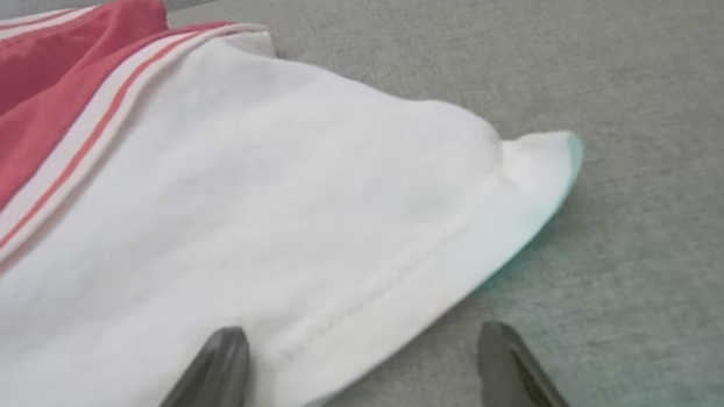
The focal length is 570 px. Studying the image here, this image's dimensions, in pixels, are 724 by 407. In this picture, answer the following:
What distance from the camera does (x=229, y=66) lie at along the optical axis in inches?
6.58

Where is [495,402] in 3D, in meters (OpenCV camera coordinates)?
(0.021, 0.031, 0.085)

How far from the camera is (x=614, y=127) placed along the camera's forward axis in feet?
0.45

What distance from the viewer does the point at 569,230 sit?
116 millimetres

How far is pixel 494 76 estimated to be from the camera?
0.16 meters

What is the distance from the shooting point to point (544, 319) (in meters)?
0.10

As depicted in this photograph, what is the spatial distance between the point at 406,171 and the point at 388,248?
0.02 meters

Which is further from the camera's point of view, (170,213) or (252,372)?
(170,213)

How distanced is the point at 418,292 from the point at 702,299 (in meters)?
0.05

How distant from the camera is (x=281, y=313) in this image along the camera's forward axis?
0.11 m

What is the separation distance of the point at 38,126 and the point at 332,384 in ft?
0.39

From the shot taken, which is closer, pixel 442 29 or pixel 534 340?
pixel 534 340

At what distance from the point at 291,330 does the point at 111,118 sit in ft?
0.28

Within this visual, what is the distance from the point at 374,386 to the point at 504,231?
1.61 inches

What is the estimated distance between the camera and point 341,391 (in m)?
0.10

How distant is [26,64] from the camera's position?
0.19 meters

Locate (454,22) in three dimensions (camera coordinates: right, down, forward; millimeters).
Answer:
(29, -57, 194)

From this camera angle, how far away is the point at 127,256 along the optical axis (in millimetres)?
123

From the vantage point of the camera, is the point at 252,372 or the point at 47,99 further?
the point at 47,99

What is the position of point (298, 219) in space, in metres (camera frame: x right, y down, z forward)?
(-0.014, 0.004, 0.126)

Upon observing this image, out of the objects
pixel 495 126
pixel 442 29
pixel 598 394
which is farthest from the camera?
pixel 442 29

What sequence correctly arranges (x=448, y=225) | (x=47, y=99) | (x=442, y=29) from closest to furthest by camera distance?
(x=448, y=225) < (x=47, y=99) < (x=442, y=29)
